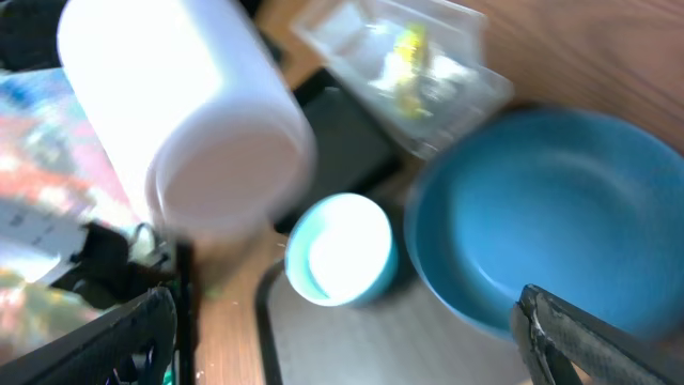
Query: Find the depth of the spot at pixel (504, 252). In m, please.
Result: 0.312 m
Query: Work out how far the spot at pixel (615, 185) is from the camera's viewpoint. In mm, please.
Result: 285 mm
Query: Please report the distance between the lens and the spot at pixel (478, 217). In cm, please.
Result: 34.2 cm
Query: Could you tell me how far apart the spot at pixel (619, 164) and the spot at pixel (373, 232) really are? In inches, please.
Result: 8.9 in
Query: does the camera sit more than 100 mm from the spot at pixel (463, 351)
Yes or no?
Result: Yes
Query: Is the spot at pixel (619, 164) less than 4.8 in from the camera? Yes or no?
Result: No
